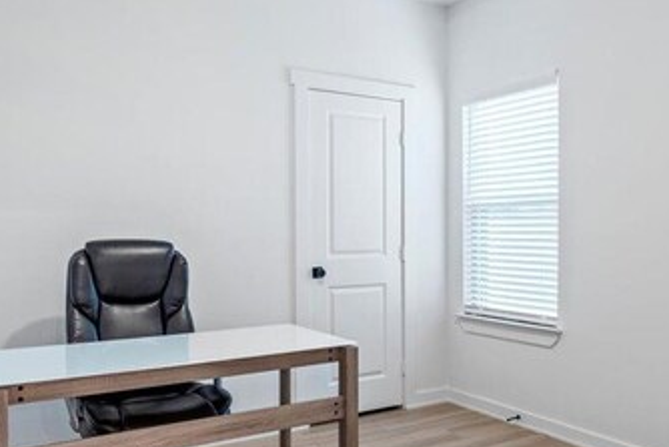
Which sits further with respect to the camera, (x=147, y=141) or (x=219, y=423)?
(x=147, y=141)

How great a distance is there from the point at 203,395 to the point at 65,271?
3.62ft

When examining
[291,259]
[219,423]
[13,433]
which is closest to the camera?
[219,423]

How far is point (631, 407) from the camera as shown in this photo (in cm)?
327

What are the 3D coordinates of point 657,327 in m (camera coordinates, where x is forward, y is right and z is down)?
(3.15, 1.61, 0.52)

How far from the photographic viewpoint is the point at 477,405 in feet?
13.8

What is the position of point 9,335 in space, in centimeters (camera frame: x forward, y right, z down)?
(304, -153, 53)

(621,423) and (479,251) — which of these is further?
(479,251)

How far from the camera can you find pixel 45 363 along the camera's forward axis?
212 cm

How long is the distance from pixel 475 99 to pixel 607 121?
103 centimetres

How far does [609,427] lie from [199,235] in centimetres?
244

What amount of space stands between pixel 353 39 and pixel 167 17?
1.19 metres

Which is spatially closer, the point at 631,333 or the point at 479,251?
the point at 631,333

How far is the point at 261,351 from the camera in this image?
2.32 metres

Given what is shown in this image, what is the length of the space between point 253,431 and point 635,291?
2.13 meters

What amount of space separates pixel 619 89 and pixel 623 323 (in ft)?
4.01

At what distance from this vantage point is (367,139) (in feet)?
13.6

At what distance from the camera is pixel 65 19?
318 centimetres

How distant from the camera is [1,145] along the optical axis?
3.04 m

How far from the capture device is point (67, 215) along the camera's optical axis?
10.5 feet

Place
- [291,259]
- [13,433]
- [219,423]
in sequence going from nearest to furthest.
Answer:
[219,423], [13,433], [291,259]

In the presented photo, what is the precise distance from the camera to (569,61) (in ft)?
11.8

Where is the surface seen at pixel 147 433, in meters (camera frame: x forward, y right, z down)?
(2.03, -0.59, 0.67)
